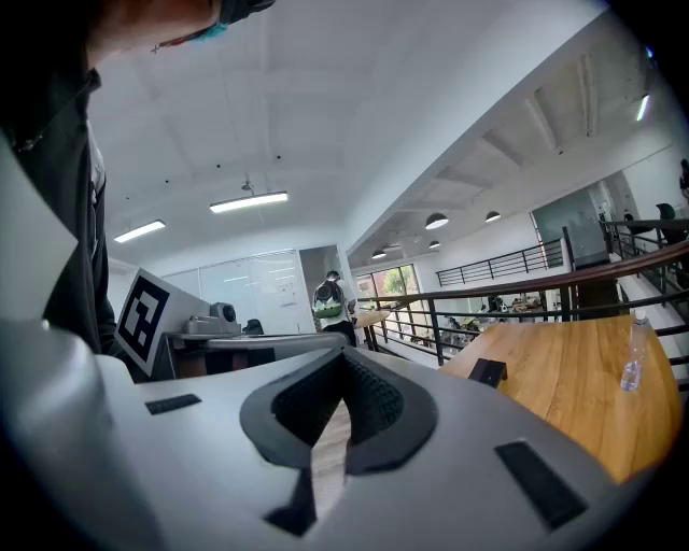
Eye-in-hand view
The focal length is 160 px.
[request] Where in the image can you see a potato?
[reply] No potato visible.
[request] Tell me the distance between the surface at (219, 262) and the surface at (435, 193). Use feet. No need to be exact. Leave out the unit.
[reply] 19
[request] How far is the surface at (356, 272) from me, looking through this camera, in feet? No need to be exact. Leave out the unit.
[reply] 20
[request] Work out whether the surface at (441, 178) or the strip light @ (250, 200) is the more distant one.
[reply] surface at (441, 178)
